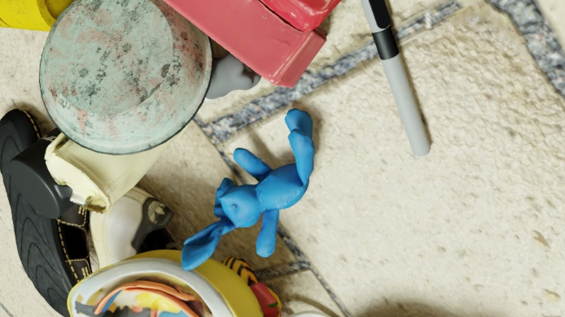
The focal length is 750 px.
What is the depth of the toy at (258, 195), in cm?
69.4
